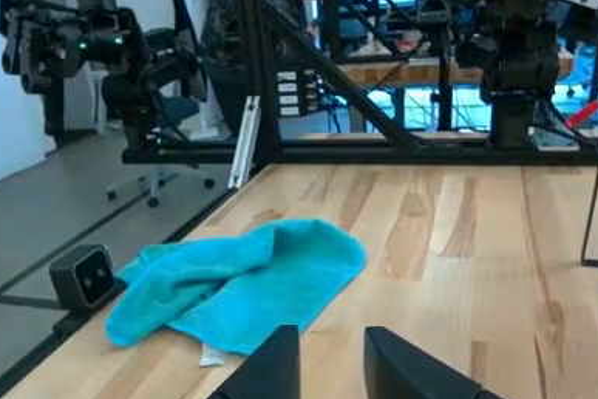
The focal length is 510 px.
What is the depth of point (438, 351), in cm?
36.3
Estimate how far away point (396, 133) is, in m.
0.731
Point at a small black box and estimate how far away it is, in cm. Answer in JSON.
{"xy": [84, 279], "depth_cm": 43.5}
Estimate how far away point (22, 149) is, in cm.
401.4
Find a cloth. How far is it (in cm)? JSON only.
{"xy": [224, 288], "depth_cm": 43.9}
